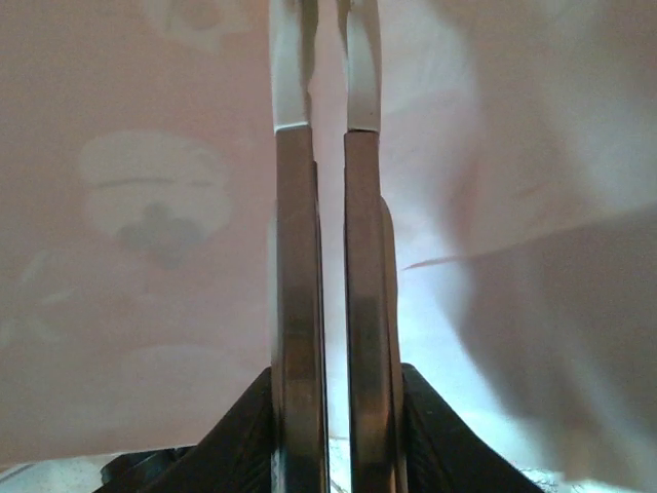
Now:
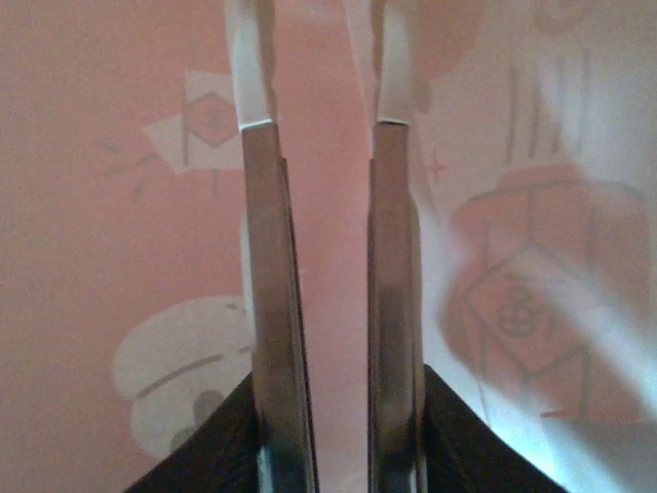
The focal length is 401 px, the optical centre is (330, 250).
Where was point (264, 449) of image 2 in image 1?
on the gripper
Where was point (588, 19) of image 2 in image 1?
out of view
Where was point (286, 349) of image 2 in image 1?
moved
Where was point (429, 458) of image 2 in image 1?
on the gripper
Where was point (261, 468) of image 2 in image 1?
on the gripper
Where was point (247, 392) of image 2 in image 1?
on the gripper
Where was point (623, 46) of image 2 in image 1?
out of view
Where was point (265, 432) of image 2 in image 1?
on the gripper
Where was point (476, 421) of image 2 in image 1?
on the gripper
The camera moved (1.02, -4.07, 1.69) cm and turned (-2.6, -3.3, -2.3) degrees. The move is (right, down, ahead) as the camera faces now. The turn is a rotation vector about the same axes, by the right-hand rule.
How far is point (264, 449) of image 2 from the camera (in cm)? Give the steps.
Same point in image 1: it moves with the camera, so can't triangulate
Estimated depth ≈ 7.2 cm
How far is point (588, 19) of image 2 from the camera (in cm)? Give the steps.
Same point in image 1: out of view, so can't triangulate
Estimated depth ≈ 12.3 cm
